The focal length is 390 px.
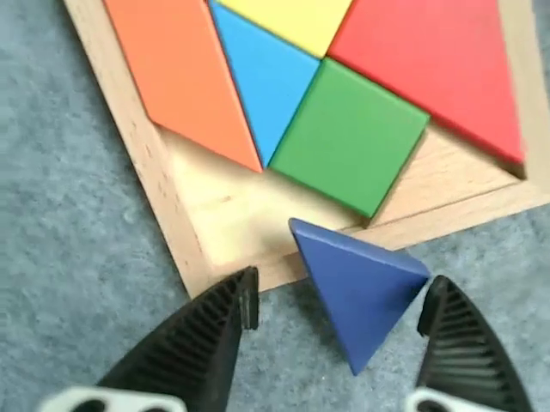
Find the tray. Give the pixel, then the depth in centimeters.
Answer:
[163,184], 11.3 centimeters

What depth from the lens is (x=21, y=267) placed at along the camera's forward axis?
4.87 inches

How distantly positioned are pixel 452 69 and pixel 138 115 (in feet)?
0.290

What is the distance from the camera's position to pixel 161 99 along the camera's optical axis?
0.345ft

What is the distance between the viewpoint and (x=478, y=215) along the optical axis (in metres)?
0.122

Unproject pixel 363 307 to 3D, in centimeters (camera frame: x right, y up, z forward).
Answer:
(2.4, -3.1, 11.9)

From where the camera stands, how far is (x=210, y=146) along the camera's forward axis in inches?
4.29

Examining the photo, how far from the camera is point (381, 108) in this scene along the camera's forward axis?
11.0 cm

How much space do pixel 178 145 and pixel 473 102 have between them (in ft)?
0.285

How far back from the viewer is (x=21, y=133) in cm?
11.4

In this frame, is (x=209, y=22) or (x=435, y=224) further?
(x=435, y=224)

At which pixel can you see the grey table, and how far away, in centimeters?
[69, 257], 12.4 centimeters

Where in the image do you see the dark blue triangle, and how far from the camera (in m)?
[366,283], 0.115 m

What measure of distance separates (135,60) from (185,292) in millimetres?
73

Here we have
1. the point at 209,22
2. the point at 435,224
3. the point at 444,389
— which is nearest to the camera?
the point at 444,389

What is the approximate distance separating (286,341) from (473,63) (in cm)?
10.6

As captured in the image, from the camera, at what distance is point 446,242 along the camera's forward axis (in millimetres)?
131

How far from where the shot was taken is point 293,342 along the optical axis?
0.137 m

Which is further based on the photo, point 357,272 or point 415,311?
point 415,311

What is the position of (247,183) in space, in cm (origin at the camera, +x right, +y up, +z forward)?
(-1.1, 0.7, 12.0)
